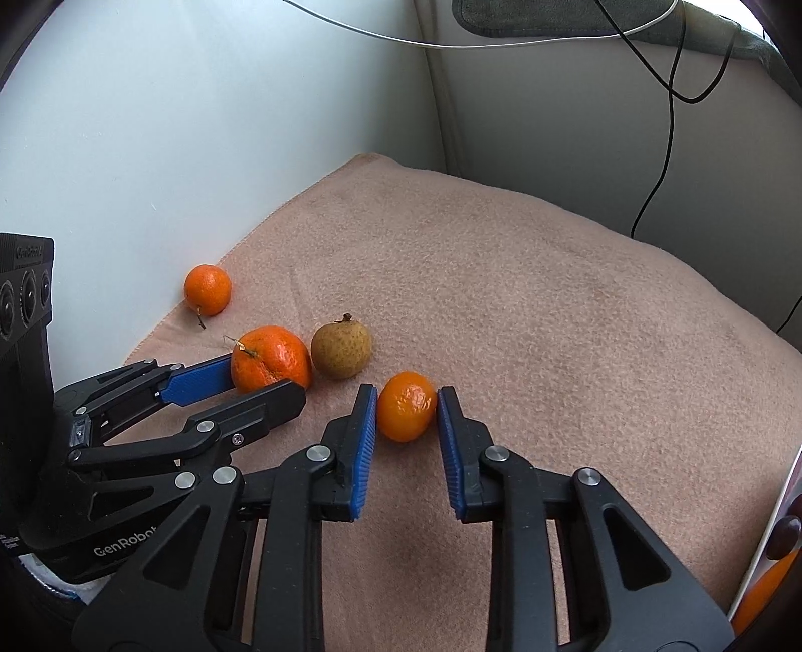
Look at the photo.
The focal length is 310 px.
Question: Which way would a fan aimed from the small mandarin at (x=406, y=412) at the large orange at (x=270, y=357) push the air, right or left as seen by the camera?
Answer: Left

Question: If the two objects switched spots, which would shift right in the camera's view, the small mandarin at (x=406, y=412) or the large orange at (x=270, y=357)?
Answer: The large orange

